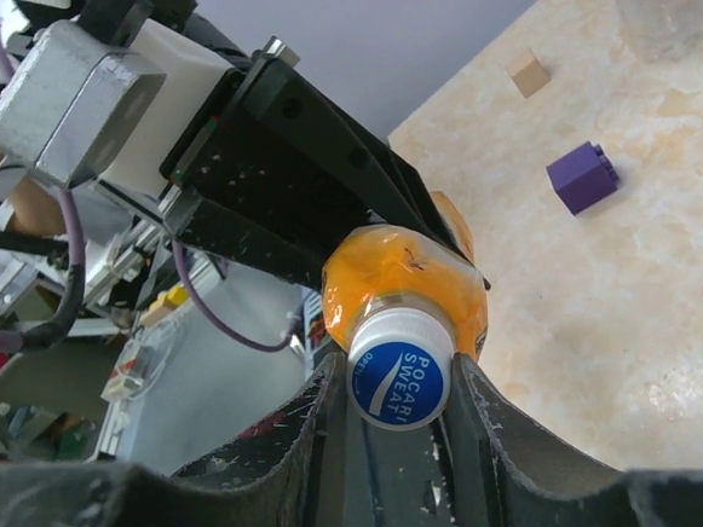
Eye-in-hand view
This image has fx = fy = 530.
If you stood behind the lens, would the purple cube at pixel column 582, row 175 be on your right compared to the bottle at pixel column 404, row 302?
yes
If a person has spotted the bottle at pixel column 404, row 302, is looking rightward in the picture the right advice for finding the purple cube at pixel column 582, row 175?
yes
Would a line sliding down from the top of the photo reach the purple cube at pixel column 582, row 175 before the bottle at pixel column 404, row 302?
yes
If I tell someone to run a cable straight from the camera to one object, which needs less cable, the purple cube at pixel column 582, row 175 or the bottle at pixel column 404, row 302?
the bottle
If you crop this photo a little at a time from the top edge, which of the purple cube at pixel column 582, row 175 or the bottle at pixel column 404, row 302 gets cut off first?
the purple cube
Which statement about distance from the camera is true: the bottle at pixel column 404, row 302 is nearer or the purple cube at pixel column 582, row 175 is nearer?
the bottle is nearer
